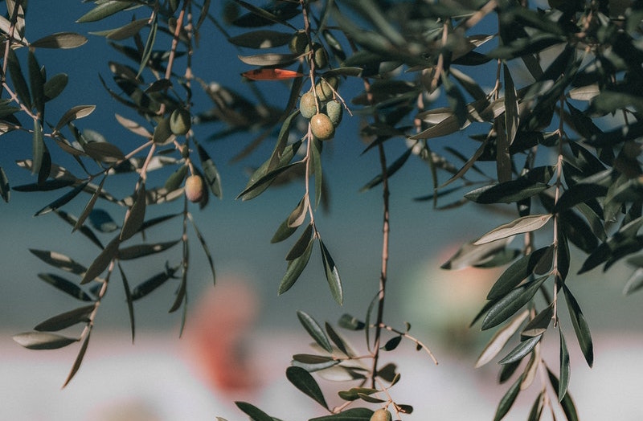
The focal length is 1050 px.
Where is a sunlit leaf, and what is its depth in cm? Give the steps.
Position in the image: (579, 326)
Edge pixels: (563, 284), (592, 364)
Apparent span = √((592 - 563)² + (364 - 284)²) = 85 px
Actual span ≈ 5.7 cm
Depth = focal length × actual span / apparent span = 1050 × 5.7 / 85 = 70.4 cm
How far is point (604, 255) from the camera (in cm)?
64.5
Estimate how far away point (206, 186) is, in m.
0.894
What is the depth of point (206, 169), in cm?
90.2
